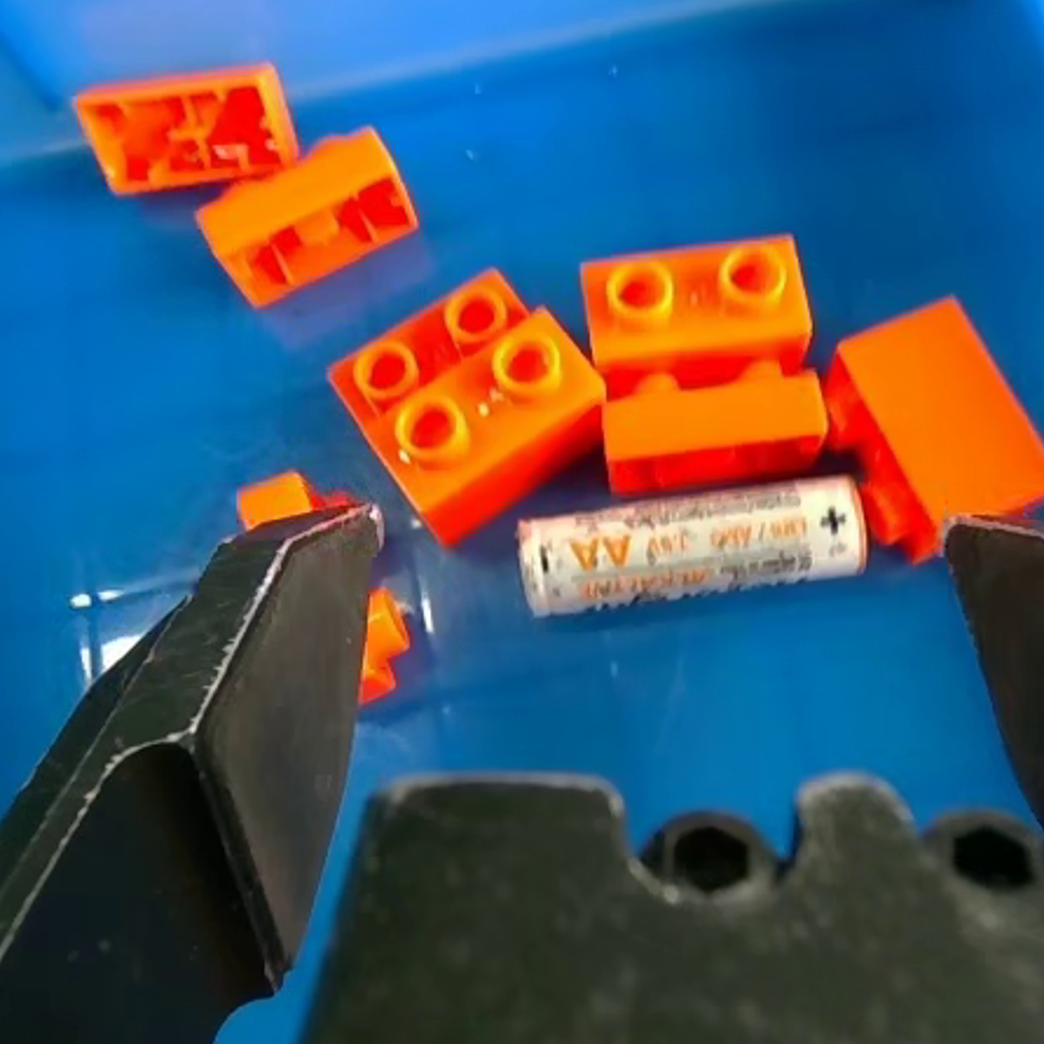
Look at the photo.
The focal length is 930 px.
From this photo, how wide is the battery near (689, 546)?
14mm.

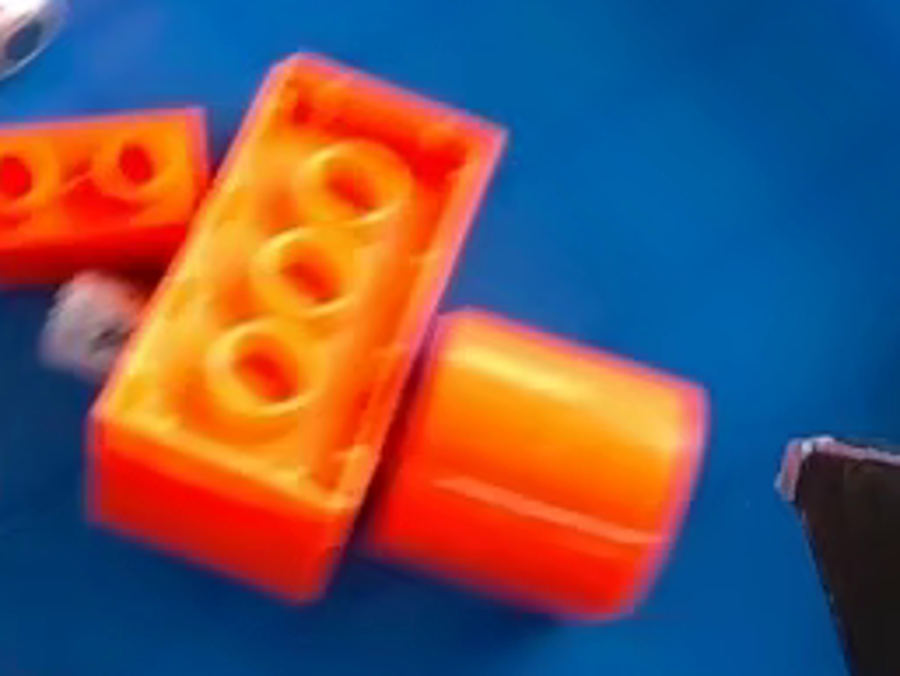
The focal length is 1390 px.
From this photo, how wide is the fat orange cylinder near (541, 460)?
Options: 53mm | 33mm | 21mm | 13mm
33mm

